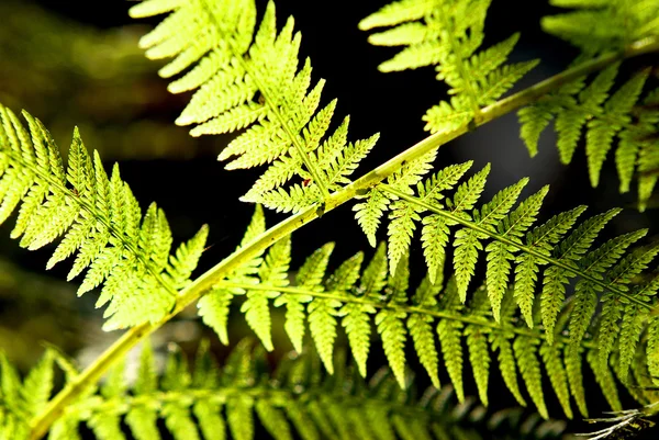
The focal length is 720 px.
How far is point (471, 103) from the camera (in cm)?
12.6
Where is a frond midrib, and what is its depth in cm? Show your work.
Location: (402, 307)
Edges: (221, 281), (593, 343)
Apparent span = √((593 - 221)² + (343 - 281)²) = 377 px
Actual span ≈ 8.0 cm
Distance from the camera = focal length × actual span / apparent span = 720 × 8.0 / 377 = 15.3 cm
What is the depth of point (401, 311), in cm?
15.3
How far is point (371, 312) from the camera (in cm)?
15.1
